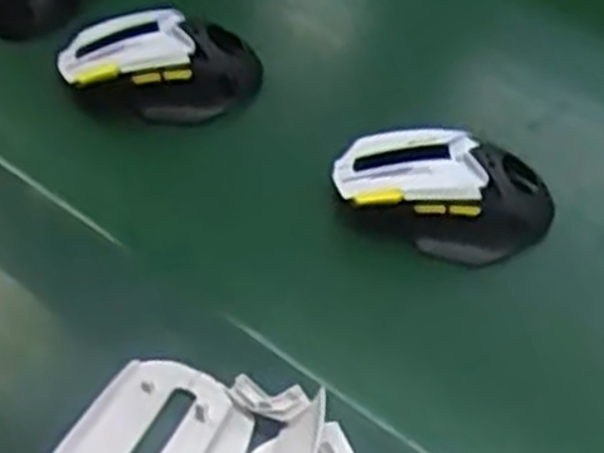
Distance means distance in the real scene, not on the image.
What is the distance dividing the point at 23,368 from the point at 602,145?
35.7cm

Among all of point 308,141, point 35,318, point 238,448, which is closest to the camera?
point 238,448

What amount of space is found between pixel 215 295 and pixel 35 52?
20.3 cm

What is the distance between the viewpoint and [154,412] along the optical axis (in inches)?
18.68

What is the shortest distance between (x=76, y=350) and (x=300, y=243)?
131mm

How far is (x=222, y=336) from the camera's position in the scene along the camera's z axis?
52.9 centimetres

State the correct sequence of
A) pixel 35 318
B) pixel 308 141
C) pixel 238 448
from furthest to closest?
pixel 308 141, pixel 35 318, pixel 238 448

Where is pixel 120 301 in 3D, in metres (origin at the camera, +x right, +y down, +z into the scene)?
(-0.096, 0.039, 0.529)

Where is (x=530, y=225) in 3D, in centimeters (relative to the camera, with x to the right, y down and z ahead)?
(12.4, 0.0, 54.7)

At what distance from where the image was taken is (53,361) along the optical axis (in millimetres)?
523

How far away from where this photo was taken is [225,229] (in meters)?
0.556

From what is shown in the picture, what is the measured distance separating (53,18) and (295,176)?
193mm

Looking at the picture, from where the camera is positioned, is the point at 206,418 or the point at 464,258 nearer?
the point at 206,418

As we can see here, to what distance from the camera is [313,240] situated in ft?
1.796

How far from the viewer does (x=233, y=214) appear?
560 mm

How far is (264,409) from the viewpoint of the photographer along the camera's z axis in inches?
18.05

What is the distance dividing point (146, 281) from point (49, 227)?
0.199 feet

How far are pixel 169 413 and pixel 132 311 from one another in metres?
0.074

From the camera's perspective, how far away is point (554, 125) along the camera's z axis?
61.1 cm

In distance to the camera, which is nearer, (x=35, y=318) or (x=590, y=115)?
(x=35, y=318)

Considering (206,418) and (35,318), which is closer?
(206,418)

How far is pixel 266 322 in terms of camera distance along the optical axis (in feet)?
1.760

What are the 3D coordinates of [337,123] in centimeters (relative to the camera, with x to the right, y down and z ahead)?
(2.1, -5.9, 57.9)
